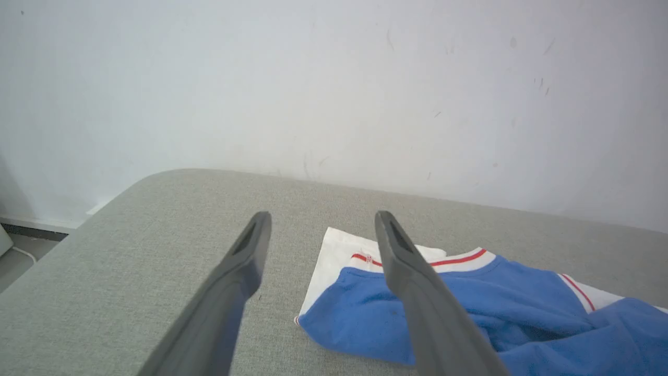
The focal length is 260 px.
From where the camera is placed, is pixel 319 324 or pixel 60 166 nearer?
pixel 319 324

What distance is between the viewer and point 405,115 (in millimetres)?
486

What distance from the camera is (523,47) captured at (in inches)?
16.24

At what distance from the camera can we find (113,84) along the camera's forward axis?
1.573 feet

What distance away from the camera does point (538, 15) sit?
38.7 centimetres

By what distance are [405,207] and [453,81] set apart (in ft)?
0.796

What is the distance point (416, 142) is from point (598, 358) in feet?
1.314

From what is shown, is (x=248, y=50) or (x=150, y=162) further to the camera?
(x=150, y=162)

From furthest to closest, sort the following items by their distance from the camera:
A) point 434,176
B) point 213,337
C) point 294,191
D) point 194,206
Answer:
point 434,176
point 294,191
point 194,206
point 213,337

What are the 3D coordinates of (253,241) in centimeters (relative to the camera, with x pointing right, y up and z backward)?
(-2.6, -1.9, -8.5)

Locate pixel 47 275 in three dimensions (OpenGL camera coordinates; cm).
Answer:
(-28.6, -9.3, -24.1)

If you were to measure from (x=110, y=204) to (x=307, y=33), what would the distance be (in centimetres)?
39.6

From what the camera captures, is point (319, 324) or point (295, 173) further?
point (295, 173)

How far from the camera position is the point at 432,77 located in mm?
447

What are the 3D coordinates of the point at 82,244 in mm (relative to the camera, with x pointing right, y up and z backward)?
(-282, -69, -279)

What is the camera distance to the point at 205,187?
1.300 feet

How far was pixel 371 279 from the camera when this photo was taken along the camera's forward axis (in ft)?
0.733

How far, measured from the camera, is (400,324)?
0.187 meters

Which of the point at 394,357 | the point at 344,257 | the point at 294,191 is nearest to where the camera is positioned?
the point at 394,357

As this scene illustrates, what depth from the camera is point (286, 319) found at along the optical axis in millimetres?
218

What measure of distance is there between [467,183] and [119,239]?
604mm

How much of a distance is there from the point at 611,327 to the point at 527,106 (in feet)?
1.327

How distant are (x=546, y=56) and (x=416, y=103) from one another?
225mm
